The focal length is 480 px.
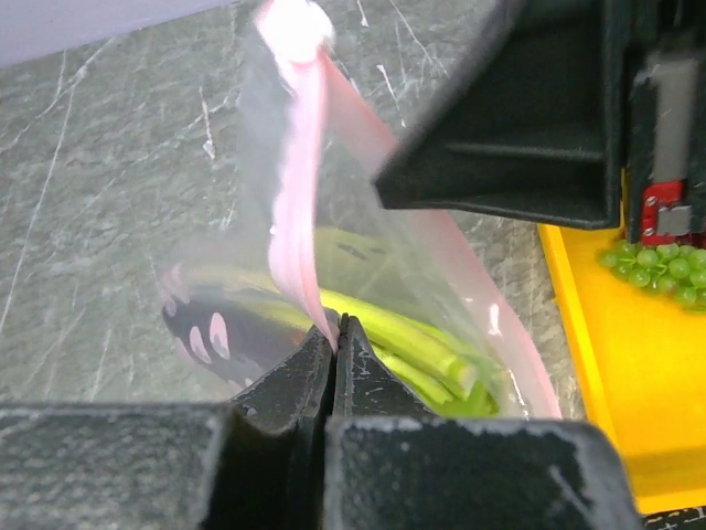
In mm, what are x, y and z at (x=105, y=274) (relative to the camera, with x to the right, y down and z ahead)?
(-274, 10, 529)

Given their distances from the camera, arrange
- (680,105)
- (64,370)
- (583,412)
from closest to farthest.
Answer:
(680,105) → (583,412) → (64,370)

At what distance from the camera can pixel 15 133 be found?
59.4 centimetres

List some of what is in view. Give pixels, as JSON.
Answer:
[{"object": "zipper", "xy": [296, 199]}, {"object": "eggplant", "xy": [216, 327]}]

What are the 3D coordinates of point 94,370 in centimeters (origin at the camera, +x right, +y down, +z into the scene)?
(-27.0, 11.0, 49.8)

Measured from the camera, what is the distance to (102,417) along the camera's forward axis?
3.4 centimetres

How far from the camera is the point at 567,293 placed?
16.64 inches

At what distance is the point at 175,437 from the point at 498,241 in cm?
50.0

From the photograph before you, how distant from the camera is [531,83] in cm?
12.6

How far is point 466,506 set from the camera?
0.030 m

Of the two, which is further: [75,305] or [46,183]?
[46,183]

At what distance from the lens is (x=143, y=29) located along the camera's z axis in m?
0.626

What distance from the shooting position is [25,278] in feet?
1.755

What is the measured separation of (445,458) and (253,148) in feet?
1.847

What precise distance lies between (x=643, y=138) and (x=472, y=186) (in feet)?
0.182

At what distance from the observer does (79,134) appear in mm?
586

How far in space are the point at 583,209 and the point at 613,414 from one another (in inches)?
15.30

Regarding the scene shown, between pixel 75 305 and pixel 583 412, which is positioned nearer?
pixel 583 412
